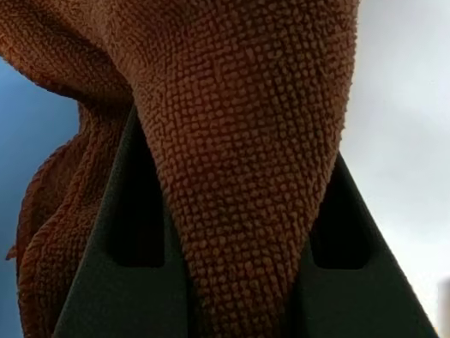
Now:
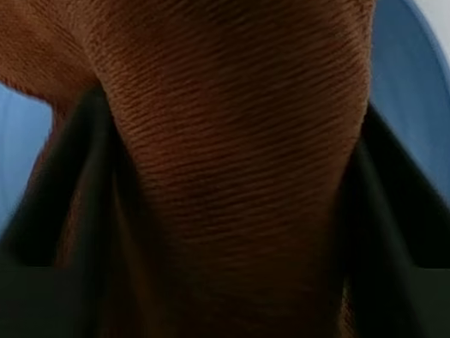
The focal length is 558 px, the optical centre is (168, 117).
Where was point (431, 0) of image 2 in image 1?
hidden
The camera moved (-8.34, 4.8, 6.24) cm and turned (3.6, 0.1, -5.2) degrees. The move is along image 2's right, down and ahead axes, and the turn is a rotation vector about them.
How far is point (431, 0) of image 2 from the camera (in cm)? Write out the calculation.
Match in image 1: hidden, so can't triangulate
Depth ≈ 23.4 cm
